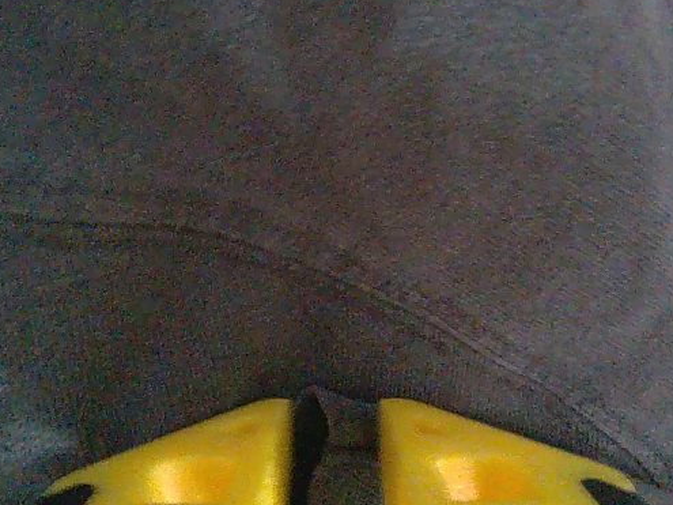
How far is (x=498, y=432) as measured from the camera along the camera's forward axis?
0.252ft

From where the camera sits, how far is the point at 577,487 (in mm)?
63

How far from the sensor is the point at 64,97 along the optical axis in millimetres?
81

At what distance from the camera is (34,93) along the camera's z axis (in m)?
0.080

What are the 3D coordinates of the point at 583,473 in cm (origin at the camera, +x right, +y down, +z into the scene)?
(3.0, 2.7, 6.6)

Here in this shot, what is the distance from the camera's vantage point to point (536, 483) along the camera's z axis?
6.5 cm

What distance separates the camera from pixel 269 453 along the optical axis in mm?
71

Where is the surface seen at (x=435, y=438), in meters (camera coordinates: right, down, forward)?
(0.014, 0.026, 0.075)

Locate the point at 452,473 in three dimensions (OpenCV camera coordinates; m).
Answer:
(0.015, 0.029, 0.072)

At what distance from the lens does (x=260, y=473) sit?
6.7cm

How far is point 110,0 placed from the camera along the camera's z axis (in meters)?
0.079

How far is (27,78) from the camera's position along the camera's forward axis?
7.9 centimetres
